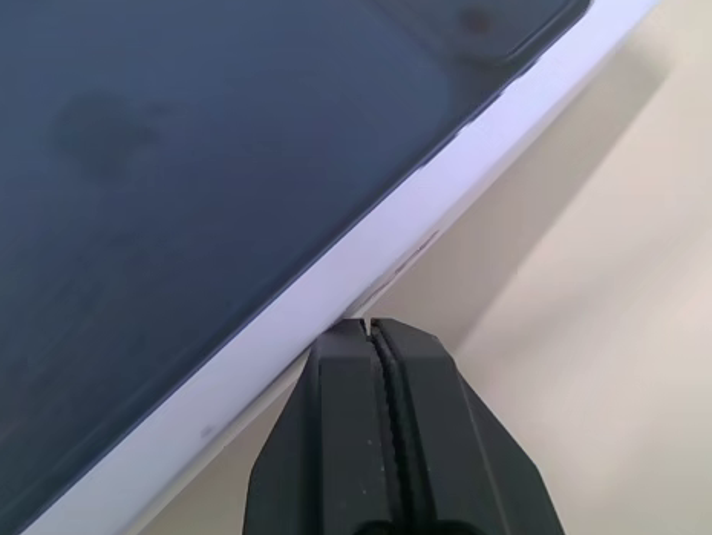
Q1. If you measured straight from the point at (414, 101) to the point at (587, 365) with a ruler, what would you get? A rough figure will do. Reply in plain English.
A1. About 7cm.

Q2. Is the point at (545, 65) nearer the camera than the point at (140, 406), or is it the reverse? Reply in plain English.
A2. It's the point at (140, 406).

Q3. Depth of the point at (186, 124) from the viewer? A rough figure will do. Reply in plain English.
A3. 10cm or so.

Q4. What's the depth of the point at (414, 101) in this frame? A rough figure will do. Reply in plain English.
A4. Approximately 11cm.

